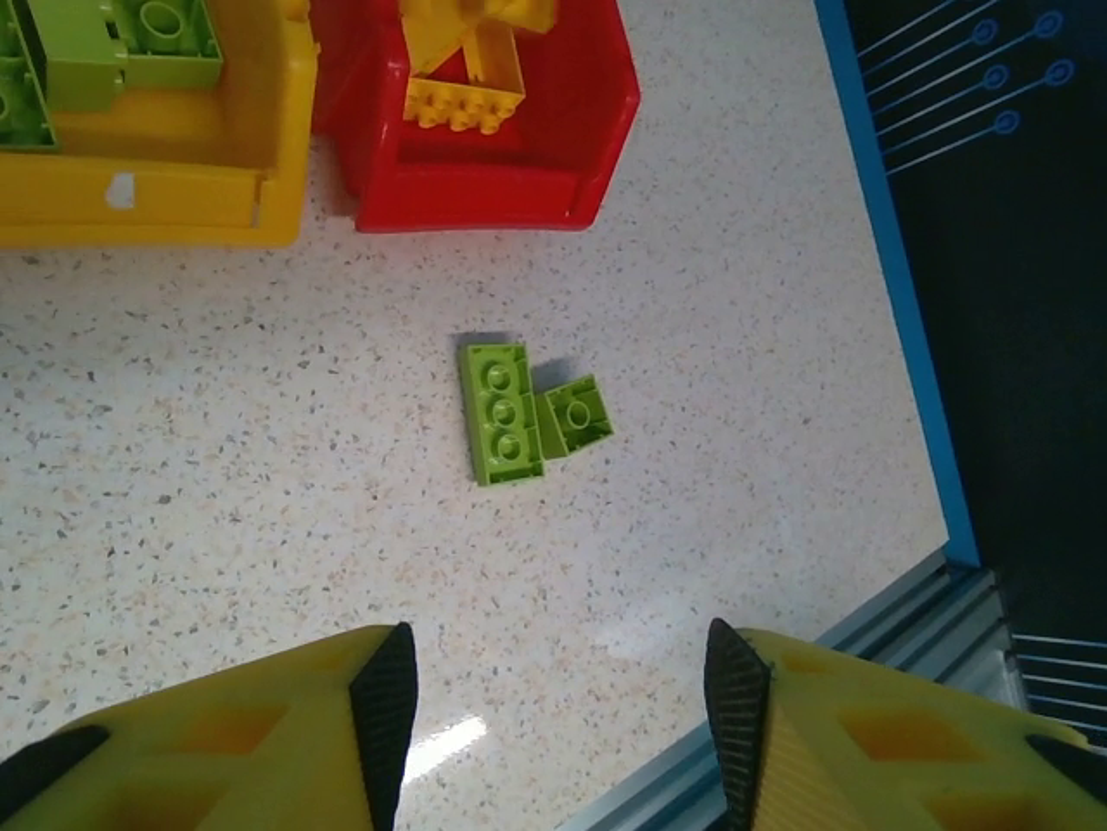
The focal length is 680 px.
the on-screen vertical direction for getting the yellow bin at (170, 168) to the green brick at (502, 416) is down
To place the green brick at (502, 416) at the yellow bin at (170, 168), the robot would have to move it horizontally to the left in the image.
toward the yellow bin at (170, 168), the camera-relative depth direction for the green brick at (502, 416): closer
